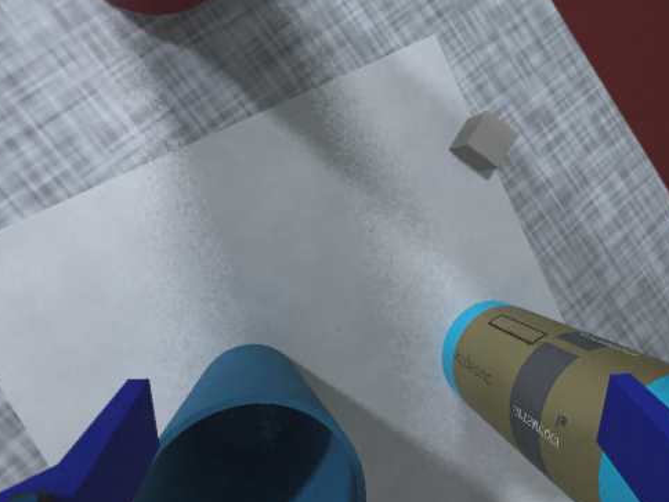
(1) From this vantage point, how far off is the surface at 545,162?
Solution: 11.1 inches
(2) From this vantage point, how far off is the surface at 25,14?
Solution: 8.5 inches
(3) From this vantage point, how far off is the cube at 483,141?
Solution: 9.6 inches
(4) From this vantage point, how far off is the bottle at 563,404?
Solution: 7.0 inches
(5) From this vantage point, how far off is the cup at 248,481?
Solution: 9.1 inches
